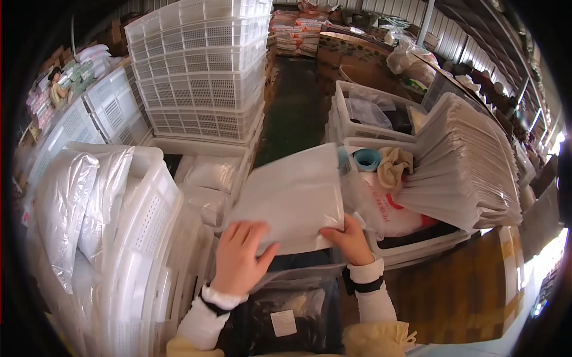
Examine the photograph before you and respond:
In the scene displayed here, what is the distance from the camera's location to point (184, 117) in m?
0.72

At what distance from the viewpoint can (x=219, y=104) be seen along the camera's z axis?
660 mm

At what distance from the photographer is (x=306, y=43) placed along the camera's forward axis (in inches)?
110.63

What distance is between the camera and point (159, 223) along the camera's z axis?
237mm

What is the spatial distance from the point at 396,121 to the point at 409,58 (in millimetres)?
866

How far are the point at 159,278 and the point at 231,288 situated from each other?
127mm

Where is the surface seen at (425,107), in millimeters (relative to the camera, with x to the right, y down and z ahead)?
(889, -502, 908)

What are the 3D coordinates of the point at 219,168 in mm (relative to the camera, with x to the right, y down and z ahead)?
(-318, -59, 749)

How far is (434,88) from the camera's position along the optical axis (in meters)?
0.83

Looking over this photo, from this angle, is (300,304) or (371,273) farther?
(300,304)

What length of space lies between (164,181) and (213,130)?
0.62m

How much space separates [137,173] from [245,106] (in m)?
0.56

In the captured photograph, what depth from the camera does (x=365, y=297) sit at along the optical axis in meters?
0.29

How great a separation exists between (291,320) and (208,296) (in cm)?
21.1

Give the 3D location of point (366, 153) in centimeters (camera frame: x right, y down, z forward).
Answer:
(23.5, -9.3, 54.5)

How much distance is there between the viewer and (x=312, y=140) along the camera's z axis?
55.30 inches

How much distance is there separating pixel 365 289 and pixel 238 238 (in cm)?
26.4

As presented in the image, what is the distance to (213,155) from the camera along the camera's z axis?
2.666ft

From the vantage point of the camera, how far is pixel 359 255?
29.6 centimetres
